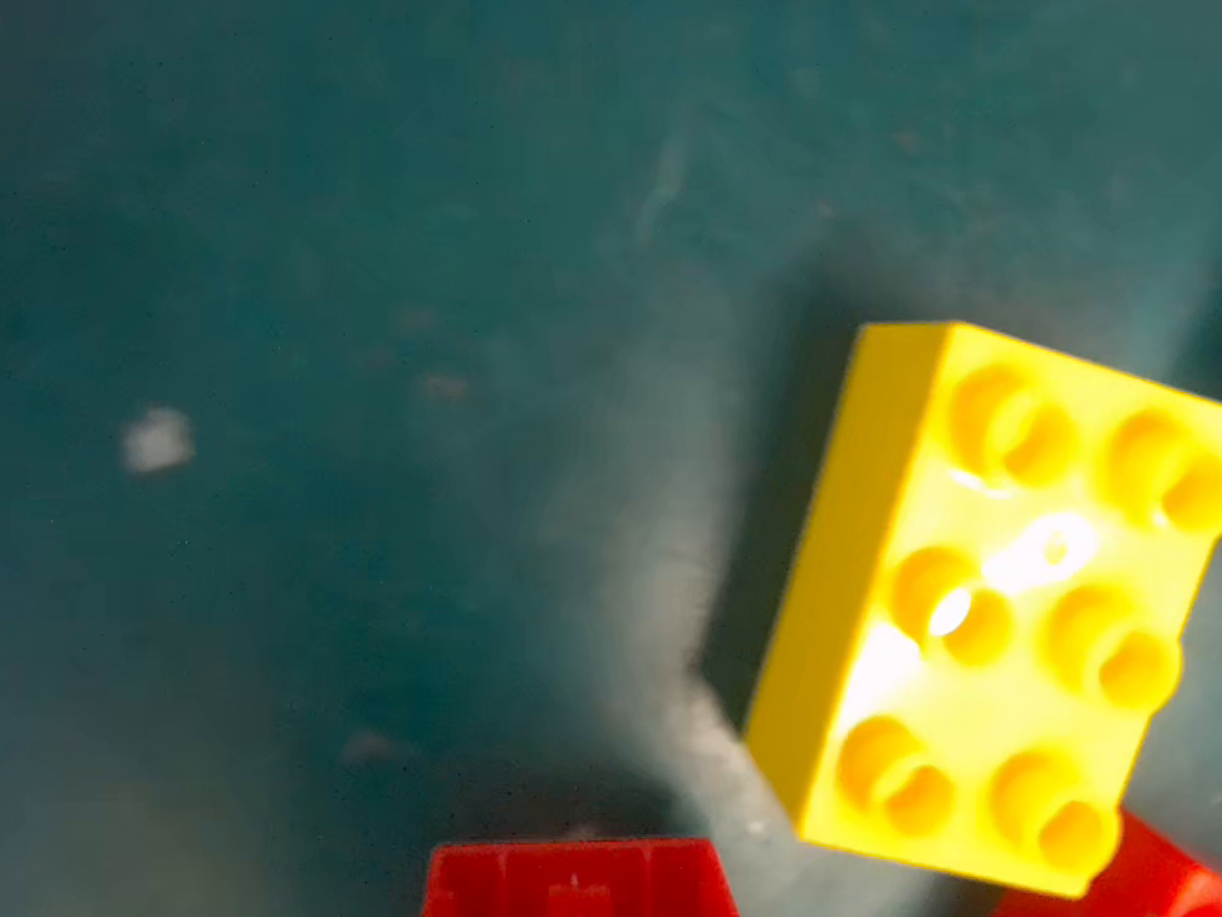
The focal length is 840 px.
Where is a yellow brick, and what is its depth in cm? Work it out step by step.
Location: (1029, 495)
Edge pixels: (921, 866), (1069, 356)
Size in the image = √((1069 − 921)² + (866 − 356)²) = 531 px
Physical size ≈ 4.8 cm
Distance = focal length × physical size / size in the image = 840 × 4.8 / 531 = 7.6 cm
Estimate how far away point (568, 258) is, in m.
0.089
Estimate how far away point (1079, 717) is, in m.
0.084
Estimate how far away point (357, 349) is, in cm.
8.9
